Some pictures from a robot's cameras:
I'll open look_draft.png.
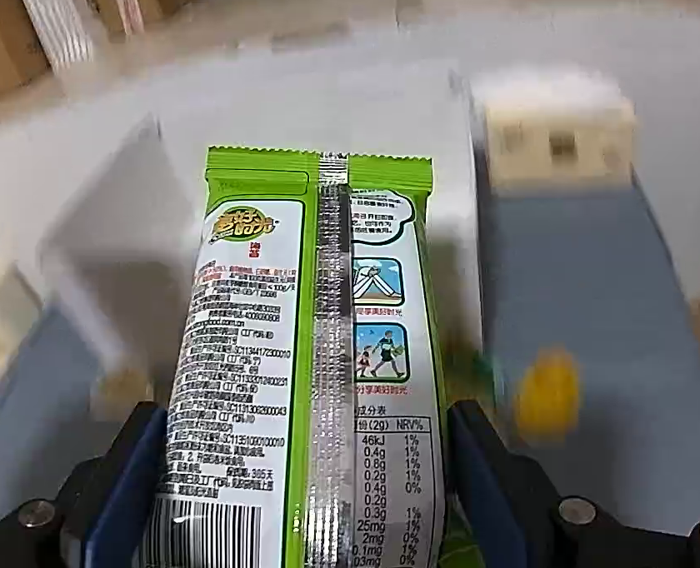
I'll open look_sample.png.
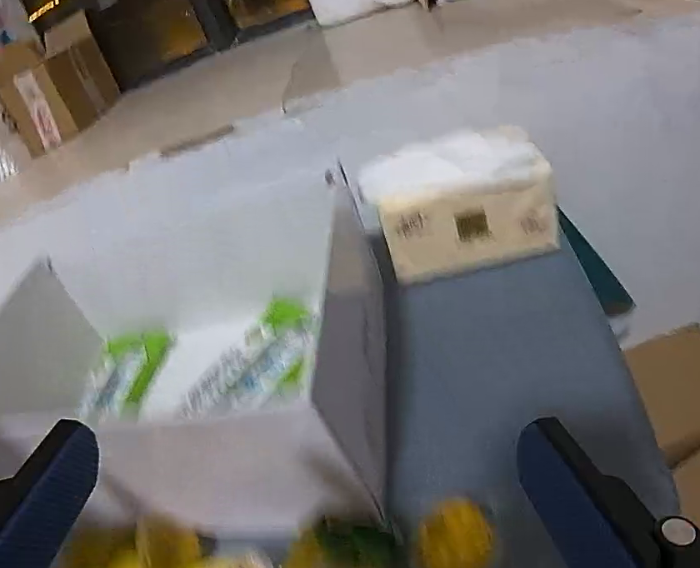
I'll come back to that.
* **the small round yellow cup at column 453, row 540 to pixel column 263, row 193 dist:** 26.1 cm
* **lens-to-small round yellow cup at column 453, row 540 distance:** 21.7 cm
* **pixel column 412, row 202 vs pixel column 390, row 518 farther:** Pixel column 412, row 202
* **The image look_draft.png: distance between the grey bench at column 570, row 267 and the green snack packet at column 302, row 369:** 30.8 cm
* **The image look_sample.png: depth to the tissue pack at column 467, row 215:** 36.7 cm
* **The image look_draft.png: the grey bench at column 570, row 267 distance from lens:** 36.2 cm
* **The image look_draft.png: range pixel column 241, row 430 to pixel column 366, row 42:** 49.1 cm
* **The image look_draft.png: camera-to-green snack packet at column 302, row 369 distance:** 11.2 cm
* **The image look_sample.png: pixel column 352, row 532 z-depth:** 21.7 cm
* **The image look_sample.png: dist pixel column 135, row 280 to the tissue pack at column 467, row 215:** 27.9 cm
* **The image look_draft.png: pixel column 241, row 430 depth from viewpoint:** 10.2 cm
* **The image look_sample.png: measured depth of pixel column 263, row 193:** 36.3 cm
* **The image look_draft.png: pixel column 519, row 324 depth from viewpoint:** 33.5 cm
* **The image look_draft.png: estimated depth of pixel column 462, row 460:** 9.9 cm
